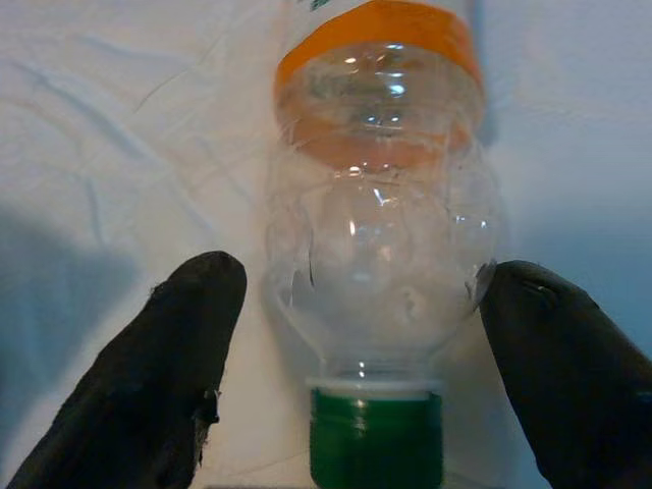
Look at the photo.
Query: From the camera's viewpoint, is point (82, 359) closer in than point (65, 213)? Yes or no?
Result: yes
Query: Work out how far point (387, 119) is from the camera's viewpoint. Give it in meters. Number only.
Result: 0.092
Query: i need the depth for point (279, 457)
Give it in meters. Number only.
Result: 0.114
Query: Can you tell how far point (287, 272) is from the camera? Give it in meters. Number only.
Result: 0.096
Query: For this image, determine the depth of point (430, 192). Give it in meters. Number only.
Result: 0.091
